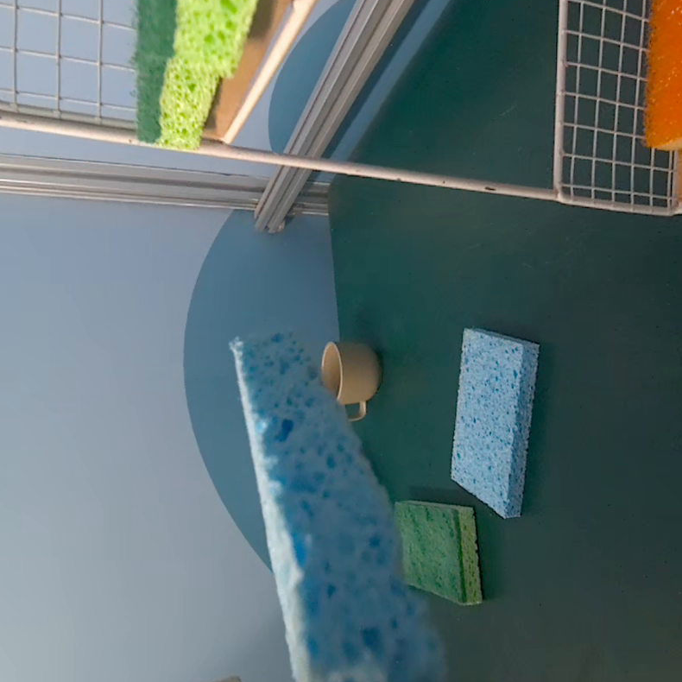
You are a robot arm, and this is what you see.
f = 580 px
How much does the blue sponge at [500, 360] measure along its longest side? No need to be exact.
Around 12 cm, longest side.

